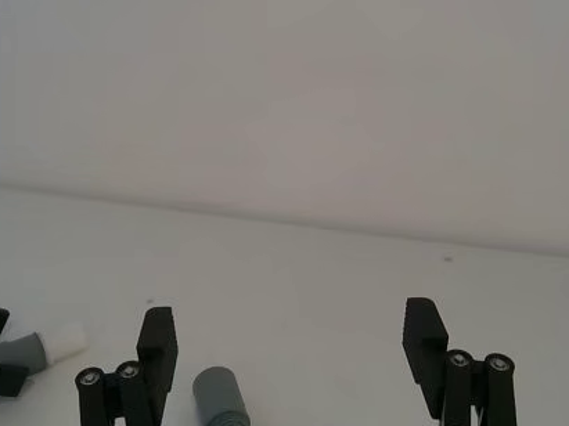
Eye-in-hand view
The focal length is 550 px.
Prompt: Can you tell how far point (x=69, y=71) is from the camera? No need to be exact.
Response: 0.53 meters

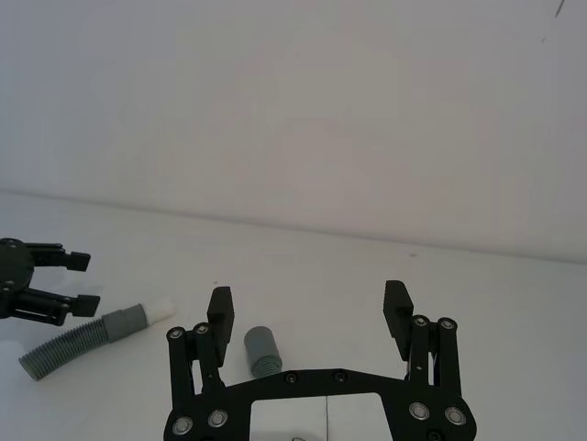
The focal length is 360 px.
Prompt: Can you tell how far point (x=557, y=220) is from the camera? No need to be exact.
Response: 0.51 meters

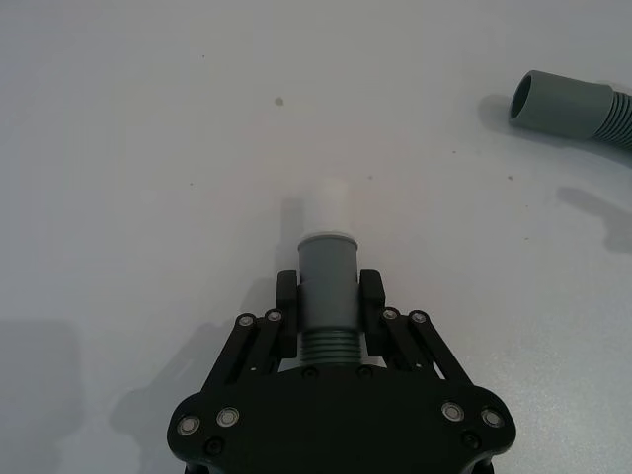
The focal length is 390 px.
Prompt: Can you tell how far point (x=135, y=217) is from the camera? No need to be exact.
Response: 0.20 meters

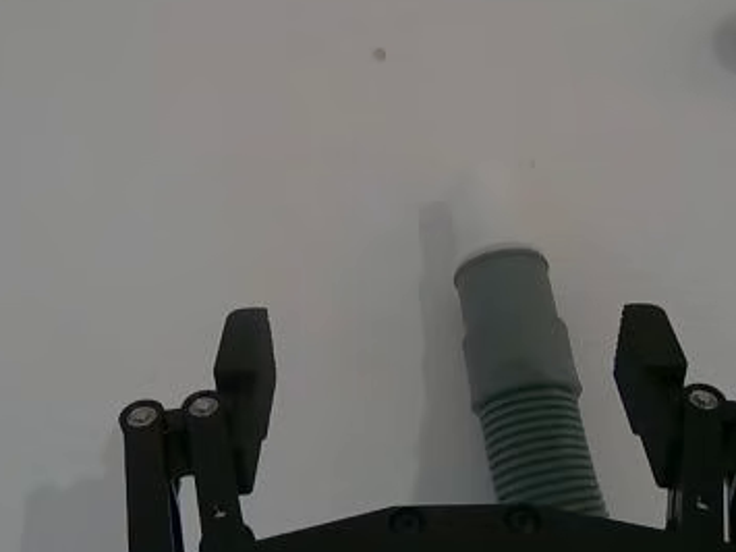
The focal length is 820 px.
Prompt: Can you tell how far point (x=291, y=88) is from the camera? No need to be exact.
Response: 0.29 meters

